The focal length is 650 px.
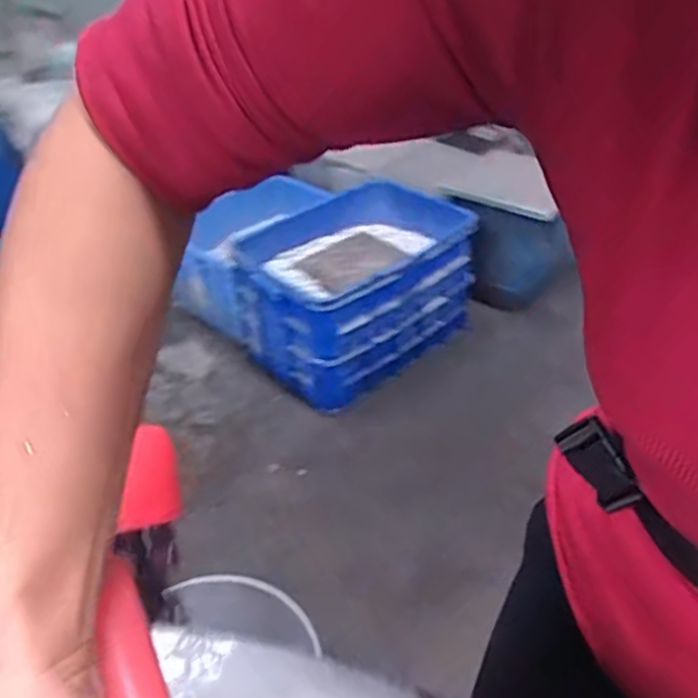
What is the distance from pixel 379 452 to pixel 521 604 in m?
1.155

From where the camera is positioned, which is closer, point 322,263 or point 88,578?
point 88,578

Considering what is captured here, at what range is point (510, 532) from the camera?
1.472m

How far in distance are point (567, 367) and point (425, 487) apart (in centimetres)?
48.2

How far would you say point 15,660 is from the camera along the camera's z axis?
19.9 cm

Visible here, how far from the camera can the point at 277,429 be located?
5.626 feet

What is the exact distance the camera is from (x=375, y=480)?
170.2cm

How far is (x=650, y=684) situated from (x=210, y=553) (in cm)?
114.6

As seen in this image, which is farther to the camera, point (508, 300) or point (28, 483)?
point (508, 300)

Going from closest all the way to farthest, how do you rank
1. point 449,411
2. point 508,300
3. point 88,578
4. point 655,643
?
point 88,578 < point 655,643 < point 449,411 < point 508,300

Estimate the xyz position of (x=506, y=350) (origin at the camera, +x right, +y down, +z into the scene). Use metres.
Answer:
(0.482, 0.005, 1.993)

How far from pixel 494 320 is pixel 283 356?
0.700 m

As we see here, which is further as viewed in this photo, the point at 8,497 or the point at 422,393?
the point at 422,393

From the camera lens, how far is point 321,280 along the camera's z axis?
195.9cm

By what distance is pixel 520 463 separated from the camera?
1.595m

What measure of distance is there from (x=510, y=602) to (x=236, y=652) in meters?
0.348

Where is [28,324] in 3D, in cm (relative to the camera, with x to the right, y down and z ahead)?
(-11.6, -0.9, 23.7)

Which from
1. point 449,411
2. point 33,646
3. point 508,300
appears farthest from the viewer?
point 508,300

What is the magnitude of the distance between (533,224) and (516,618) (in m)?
1.688

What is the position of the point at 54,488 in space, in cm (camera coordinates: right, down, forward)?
(-9.8, 4.7, 21.8)

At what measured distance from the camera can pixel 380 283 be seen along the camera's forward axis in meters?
1.727

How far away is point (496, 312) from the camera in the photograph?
206.7 centimetres

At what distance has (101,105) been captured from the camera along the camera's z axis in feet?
0.802
